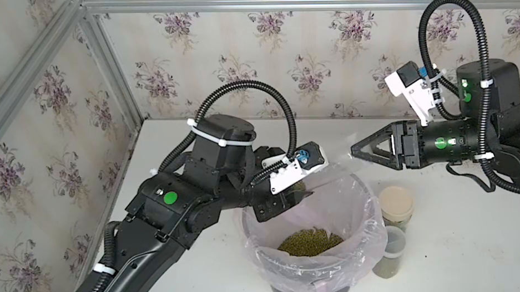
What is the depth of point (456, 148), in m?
0.539
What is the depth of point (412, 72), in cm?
56.0
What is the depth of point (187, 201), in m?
0.448
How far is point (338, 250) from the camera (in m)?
0.699
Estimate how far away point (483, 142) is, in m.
0.478
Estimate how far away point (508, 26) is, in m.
1.062
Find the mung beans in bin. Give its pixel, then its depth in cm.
(307, 242), 93.3 cm
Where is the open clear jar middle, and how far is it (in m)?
(388, 267), 0.921 m
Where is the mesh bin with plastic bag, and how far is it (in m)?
(311, 255), 0.661 m
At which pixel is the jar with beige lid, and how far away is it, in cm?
(397, 209), 85.6 cm
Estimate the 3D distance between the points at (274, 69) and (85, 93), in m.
0.485
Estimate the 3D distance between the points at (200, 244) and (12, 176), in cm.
53.1
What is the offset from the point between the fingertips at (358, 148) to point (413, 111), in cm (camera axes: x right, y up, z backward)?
6.9, 5.0, 6.2
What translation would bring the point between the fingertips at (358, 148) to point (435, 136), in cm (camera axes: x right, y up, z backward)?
9.5, 1.5, 7.6
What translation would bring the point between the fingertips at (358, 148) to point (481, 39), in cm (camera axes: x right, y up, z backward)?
12.0, 11.7, 16.7
